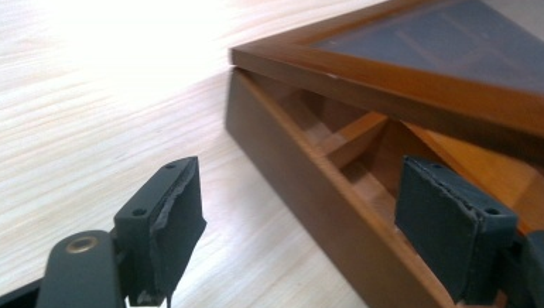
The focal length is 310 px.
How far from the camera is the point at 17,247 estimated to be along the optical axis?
14.4 cm

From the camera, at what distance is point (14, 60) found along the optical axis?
0.668 ft

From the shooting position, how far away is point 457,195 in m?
0.07

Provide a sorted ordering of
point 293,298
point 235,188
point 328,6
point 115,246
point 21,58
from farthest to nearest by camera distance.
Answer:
point 328,6 > point 21,58 > point 235,188 > point 293,298 > point 115,246

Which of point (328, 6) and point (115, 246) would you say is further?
point (328, 6)

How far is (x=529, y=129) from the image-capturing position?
7.2 cm

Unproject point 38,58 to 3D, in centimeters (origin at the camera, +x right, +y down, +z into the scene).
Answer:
(-16.0, -6.5, 20.8)

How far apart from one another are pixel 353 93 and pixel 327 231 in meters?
0.09

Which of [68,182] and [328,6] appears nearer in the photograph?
[68,182]

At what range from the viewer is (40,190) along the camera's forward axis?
0.16 metres

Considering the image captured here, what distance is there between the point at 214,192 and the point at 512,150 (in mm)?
143

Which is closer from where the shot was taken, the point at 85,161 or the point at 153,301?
the point at 153,301

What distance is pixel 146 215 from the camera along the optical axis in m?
0.07

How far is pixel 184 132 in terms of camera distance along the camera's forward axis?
0.655 ft

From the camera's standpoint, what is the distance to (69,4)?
244mm

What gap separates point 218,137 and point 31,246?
0.372ft

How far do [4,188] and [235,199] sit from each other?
120mm

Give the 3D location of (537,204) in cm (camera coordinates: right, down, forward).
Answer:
(18.0, 3.4, 20.7)

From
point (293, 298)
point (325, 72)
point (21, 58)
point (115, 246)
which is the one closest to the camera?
point (115, 246)

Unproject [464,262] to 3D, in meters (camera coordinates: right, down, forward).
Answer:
(0.044, 0.025, 0.070)

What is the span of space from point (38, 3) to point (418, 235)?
304 mm

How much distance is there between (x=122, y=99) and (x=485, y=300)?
21.2 cm

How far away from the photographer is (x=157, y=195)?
7.6cm
